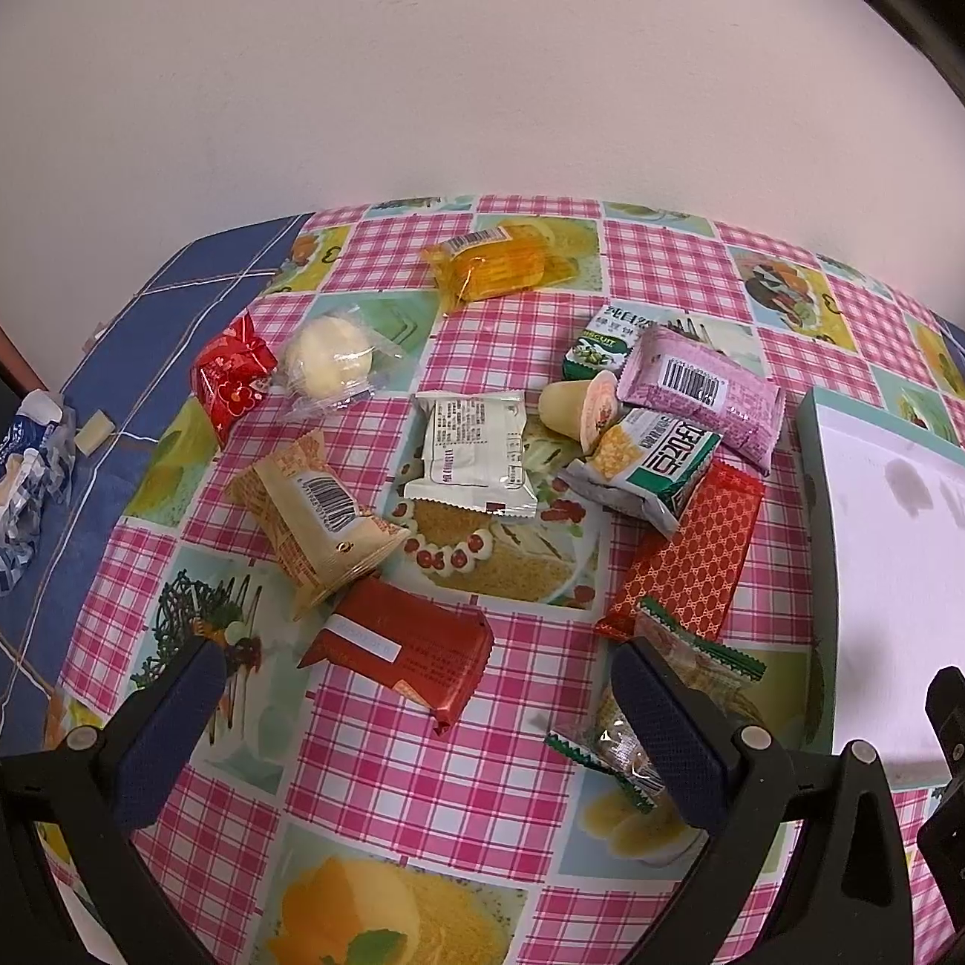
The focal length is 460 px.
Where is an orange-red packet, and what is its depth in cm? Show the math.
Pixel: (424, 651)
Edge pixels: (334, 611), (478, 682)
Span in the image = sqrt((478 - 334)^2 + (682 - 611)^2) = 161 px
True span: about 6.9 cm
Depth = focal length * true span / span in the image = 460 * 6.9 / 161 = 19.7 cm
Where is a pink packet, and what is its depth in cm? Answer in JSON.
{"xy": [671, 373], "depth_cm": 21.1}
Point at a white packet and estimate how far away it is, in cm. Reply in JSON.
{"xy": [473, 450], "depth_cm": 23.1}
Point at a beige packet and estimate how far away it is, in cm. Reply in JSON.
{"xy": [329, 540], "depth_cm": 20.2}
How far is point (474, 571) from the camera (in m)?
0.221
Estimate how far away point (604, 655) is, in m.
0.188
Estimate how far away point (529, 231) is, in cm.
29.2
